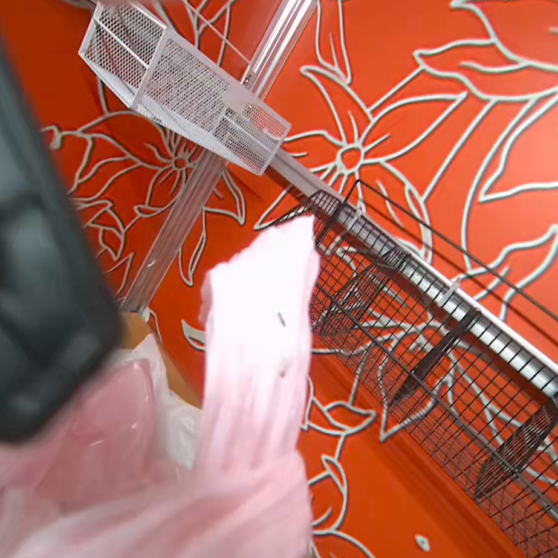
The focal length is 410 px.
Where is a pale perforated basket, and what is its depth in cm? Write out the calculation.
Pixel: (156, 71)
Edges: (155, 121), (206, 56)
Apparent size = √((206 − 155)² + (121 − 56)²) = 83 px
Physical size ≈ 8.7 cm
Distance = focal length × physical size / apparent size = 410 × 8.7 / 83 = 43.0 cm
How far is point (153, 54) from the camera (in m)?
0.422
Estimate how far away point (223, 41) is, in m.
0.630
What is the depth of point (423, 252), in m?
0.549
